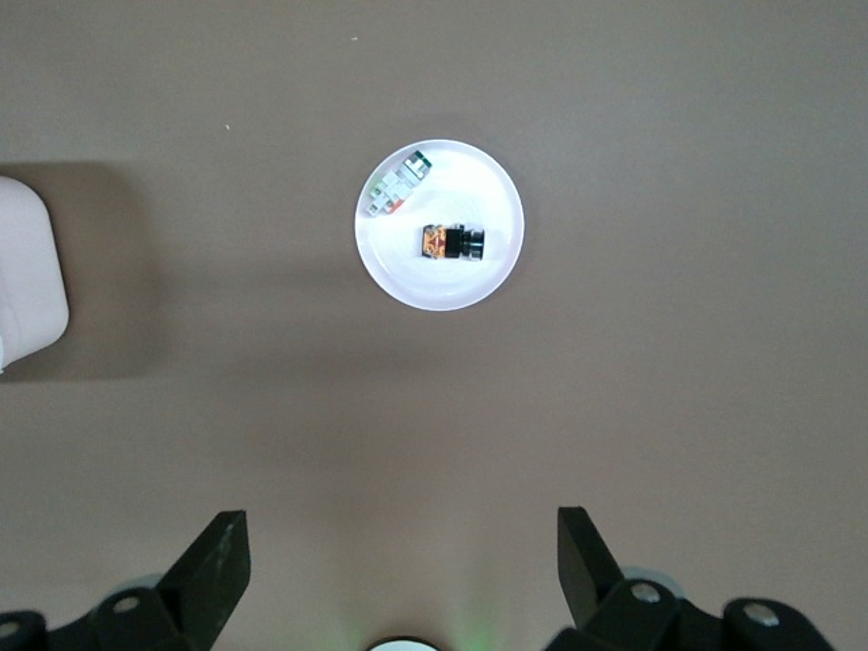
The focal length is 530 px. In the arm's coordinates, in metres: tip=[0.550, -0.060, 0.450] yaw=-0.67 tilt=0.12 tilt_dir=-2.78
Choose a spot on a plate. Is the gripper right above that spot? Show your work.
Plate: at (448, 292)
Where the gripper would land: (448, 294)
Error right in the picture ≈ 0.001 m
Error up in the picture ≈ 0.002 m
Picture right, in the arm's axes = (cos(yaw), sin(yaw)) = (cos(-0.67), sin(-0.67)) = (0.784, -0.621)
Picture up, in the arm's axes = (-sin(yaw), cos(yaw)) = (0.621, 0.784)
Move = error right × picture right + error up × picture up = 0.001 × (0.784, -0.621) + 0.002 × (0.621, 0.784) = (0.002, 0.001) m
Goal = tip + move = (0.550, -0.060) + (0.002, 0.001) = (0.552, -0.059) m
Length of the move = √(0.002² + 0.001²) = 0.002 m
Lined up (within 0.02 m)? 0.002 < 0.02, so yes
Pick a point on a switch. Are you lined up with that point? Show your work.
Switch: at (450, 242)
Where the gripper would land: (448, 294)
Error right in the picture ≈ 0.005 m
Error up in the picture ≈ 0.060 m
Picture right, in the arm's axes = (cos(yaw), sin(yaw)) = (cos(-0.67), sin(-0.67)) = (0.784, -0.621)
Picture up, in the arm's axes = (-sin(yaw), cos(yaw)) = (0.621, 0.784)
Move = error right × picture right + error up × picture up = 0.005 × (0.784, -0.621) + 0.060 × (0.621, 0.784) = (0.041, 0.044) m
Goal = tip + move = (0.550, -0.060) + (0.041, 0.044) = (0.591, -0.016) m
Length of the move = √(0.041² + 0.044²) = 0.060 m
Lined up (within 0.02 m)? 0.060 ≥ 0.02, so no
